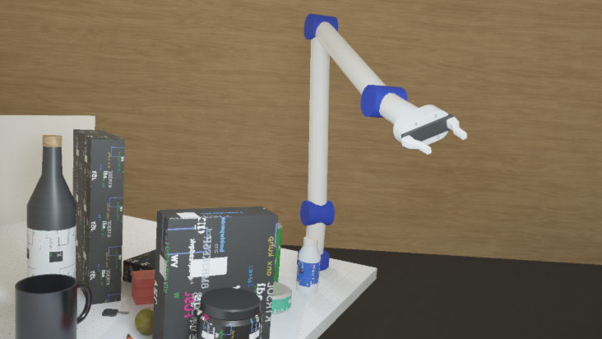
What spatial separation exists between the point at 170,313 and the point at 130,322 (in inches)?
7.51

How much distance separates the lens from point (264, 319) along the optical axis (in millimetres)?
776

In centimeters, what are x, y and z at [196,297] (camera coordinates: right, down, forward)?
(-14.6, 18.0, 71.5)

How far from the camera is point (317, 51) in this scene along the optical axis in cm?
119.7

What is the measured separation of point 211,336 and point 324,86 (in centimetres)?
69.8

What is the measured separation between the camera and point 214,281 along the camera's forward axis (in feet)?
2.379

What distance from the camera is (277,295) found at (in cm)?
92.8

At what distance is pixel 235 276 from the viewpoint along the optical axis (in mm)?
741

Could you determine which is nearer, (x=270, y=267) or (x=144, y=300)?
(x=270, y=267)

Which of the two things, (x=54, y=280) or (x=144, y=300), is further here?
(x=144, y=300)

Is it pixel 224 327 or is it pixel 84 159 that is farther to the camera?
pixel 84 159

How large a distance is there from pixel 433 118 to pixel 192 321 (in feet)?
1.555

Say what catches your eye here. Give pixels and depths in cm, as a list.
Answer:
- ball [145, 322]: 78.6 cm
- block [143, 286]: 91.7 cm
- mug [48, 316]: 69.7 cm

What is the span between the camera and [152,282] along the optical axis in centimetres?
92.3

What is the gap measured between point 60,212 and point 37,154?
0.704m

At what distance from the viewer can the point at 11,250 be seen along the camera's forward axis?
115.3cm

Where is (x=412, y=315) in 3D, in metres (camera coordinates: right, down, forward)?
(0.554, 0.726, 2.570)

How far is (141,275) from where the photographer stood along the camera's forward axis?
935 mm
